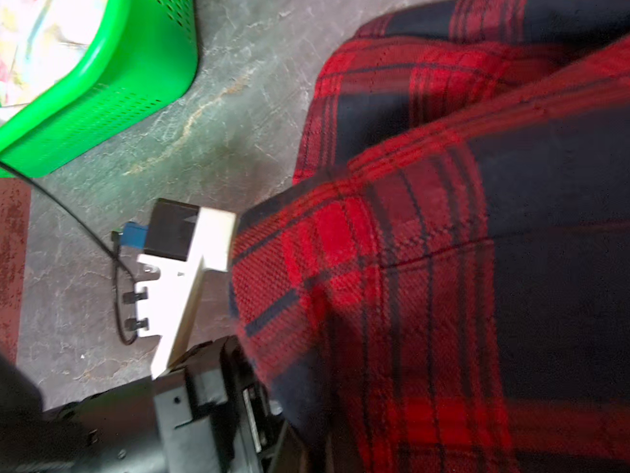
Q1. Quick one: depth of the spot at (106, 105)? Measure in centimetres. Tell me briefly.
A1. The depth is 27.1 cm.

Q2. As seen in the photo, which lies farther from the camera: the spot at (64, 250) or the spot at (166, 365)? Tell me briefly.
A2. The spot at (64, 250) lies farther out.

Q3. camera to the spot at (7, 367) distance pls
Measure in centimetres. Tell me briefly.
A3. 13.2 cm or so.

Q4. What's the depth of the spot at (37, 150) in this frame? Measure in centimetres. Tell me briefly.
A4. Depth: 32.4 cm.

